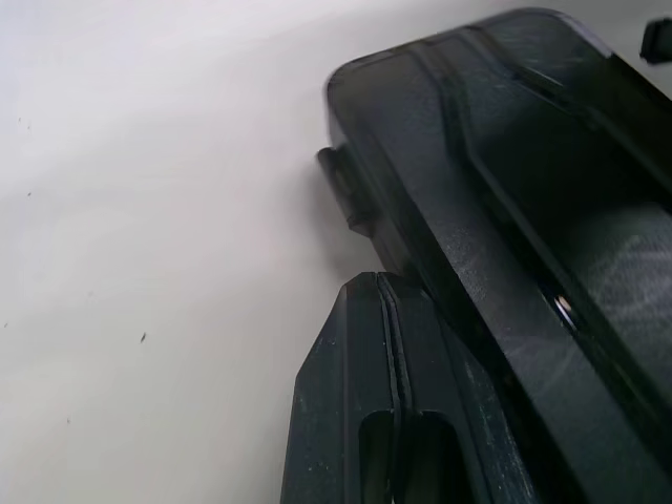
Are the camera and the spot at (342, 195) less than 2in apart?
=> no
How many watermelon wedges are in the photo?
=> None.
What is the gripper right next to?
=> The gripper is right next to a large plastic case-like object with rounded corners.
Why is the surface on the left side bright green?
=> It isn't green; it's whitish.
